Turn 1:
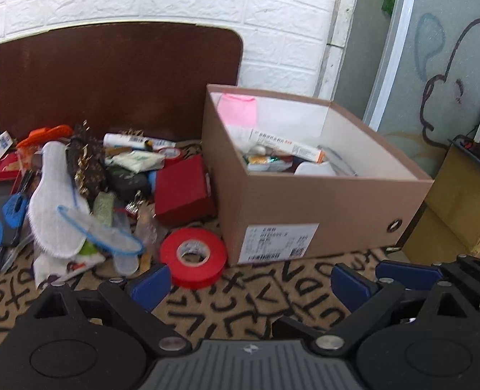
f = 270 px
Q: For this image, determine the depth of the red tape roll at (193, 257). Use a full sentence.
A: The red tape roll at (193, 257) lies at roughly 11.5 inches from the camera.
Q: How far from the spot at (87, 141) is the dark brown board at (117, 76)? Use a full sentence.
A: Measured point to point, the dark brown board at (117, 76) and the spot at (87, 141) are 5.8 inches apart.
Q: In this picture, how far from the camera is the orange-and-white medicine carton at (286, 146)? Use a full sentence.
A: Along the camera's viewing axis, the orange-and-white medicine carton at (286, 146) is 15.2 inches out.
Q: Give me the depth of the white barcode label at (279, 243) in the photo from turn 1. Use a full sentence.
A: In camera coordinates, the white barcode label at (279, 243) in the photo from turn 1 has a depth of 10.8 inches.
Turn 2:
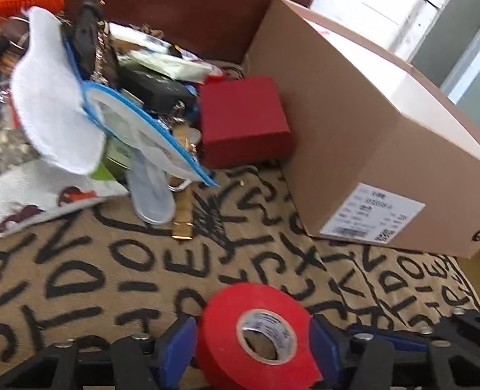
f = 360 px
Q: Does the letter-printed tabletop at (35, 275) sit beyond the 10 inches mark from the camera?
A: Nope.
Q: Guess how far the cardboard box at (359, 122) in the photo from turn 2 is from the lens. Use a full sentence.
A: Along the camera's viewing axis, the cardboard box at (359, 122) in the photo from turn 2 is 8.9 inches out.
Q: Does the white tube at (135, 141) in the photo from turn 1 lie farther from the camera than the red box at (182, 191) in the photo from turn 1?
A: Yep.
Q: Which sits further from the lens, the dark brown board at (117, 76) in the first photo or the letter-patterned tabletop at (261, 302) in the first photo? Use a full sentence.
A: Given the letter-patterned tabletop at (261, 302) in the first photo and the dark brown board at (117, 76) in the first photo, the farther one from the lens is the dark brown board.
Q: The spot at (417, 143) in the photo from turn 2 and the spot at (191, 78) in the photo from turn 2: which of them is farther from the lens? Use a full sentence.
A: Between the spot at (417, 143) in the photo from turn 2 and the spot at (191, 78) in the photo from turn 2, the more distant from the lens is the spot at (191, 78) in the photo from turn 2.
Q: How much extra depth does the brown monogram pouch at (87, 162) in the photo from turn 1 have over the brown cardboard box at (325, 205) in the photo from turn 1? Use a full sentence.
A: The additional distance from the camera to the brown monogram pouch at (87, 162) in the photo from turn 1, beyond the brown cardboard box at (325, 205) in the photo from turn 1, is 1.9 inches.
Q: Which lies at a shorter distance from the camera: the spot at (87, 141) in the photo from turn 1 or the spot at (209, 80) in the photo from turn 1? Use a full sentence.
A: The spot at (87, 141) in the photo from turn 1 and the spot at (209, 80) in the photo from turn 1 differ in depth, and the closer of them is the spot at (87, 141) in the photo from turn 1.
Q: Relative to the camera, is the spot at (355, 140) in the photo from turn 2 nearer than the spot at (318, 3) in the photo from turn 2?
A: Yep.
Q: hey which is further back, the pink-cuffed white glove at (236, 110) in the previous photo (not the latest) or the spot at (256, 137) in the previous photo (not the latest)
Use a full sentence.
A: In terms of distance to the camera, between the pink-cuffed white glove at (236, 110) in the previous photo (not the latest) and the spot at (256, 137) in the previous photo (not the latest) the larger belongs to the pink-cuffed white glove at (236, 110) in the previous photo (not the latest).
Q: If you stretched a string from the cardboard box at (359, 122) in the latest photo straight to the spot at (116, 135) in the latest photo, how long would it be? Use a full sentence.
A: From the cardboard box at (359, 122) in the latest photo to the spot at (116, 135) in the latest photo it is 6.3 inches.
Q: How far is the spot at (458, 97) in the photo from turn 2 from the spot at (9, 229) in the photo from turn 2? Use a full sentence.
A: Taking depth into account, the spot at (458, 97) in the photo from turn 2 and the spot at (9, 229) in the photo from turn 2 are 30.3 inches apart.
